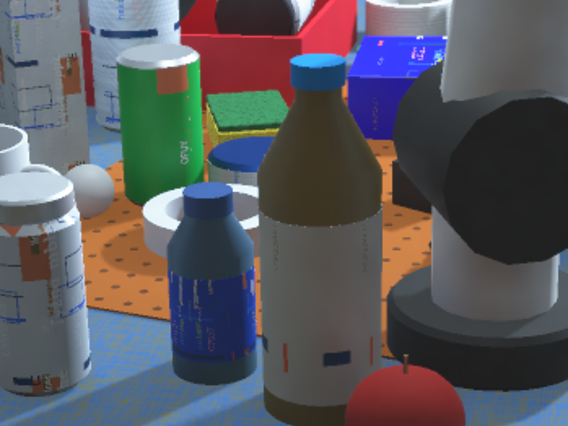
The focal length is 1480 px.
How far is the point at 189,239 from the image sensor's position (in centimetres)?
87.5

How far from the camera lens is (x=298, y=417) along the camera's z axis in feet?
2.767

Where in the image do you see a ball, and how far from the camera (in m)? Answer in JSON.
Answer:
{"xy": [91, 189], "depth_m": 1.150}

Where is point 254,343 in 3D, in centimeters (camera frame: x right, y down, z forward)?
(-1.8, 8.1, 90.9)

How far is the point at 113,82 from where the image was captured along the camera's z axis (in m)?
1.367

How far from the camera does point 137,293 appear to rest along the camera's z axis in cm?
102.8

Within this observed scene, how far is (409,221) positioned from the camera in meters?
1.150

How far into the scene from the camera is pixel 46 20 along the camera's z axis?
1208mm

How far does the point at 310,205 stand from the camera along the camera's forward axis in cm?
79.6

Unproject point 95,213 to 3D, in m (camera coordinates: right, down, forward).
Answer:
(-0.149, 0.001, 1.162)

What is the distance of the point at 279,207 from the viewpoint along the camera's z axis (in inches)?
31.69
